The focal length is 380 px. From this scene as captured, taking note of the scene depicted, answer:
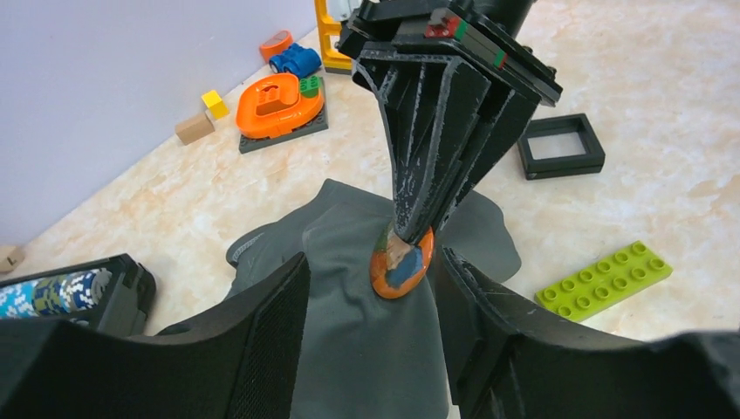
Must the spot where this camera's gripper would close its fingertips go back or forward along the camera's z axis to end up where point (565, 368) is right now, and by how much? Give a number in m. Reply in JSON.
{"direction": "back", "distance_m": 0.097}

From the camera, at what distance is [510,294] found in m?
0.101

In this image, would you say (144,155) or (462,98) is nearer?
(462,98)

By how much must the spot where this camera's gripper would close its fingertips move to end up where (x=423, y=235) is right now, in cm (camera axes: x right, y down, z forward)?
(2.2, -0.8, 2.4)

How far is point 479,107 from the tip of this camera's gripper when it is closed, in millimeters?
82

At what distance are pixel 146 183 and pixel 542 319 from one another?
0.588 m

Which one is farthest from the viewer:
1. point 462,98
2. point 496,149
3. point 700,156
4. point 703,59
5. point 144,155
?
point 144,155

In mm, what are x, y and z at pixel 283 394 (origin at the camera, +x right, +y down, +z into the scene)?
(-27, 54, 108)

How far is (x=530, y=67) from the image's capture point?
168mm

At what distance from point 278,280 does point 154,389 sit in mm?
58

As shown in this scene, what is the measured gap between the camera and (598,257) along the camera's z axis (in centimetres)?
30.6

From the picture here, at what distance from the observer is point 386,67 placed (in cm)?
20.1

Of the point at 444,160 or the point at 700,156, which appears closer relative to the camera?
the point at 444,160

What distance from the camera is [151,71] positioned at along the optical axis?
1.833 feet

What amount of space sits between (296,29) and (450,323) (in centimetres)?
73.0

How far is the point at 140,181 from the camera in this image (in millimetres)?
546

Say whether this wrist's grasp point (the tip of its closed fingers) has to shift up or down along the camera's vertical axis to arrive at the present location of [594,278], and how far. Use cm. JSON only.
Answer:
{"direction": "down", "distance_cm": 3.3}

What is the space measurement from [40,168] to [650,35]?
81.5cm

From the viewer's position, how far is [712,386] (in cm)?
3.3

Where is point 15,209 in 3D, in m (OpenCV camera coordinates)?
(-0.477, 0.000, 0.493)

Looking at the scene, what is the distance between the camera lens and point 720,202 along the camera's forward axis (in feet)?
1.015

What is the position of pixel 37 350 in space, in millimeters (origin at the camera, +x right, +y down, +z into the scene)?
(-32, 13, 35)

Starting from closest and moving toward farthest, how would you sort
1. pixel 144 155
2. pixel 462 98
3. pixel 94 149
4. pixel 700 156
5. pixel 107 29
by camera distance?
pixel 462 98, pixel 700 156, pixel 107 29, pixel 94 149, pixel 144 155

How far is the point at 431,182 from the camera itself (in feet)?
0.536

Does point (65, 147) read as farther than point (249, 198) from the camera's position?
Yes

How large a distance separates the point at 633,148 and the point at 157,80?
635mm
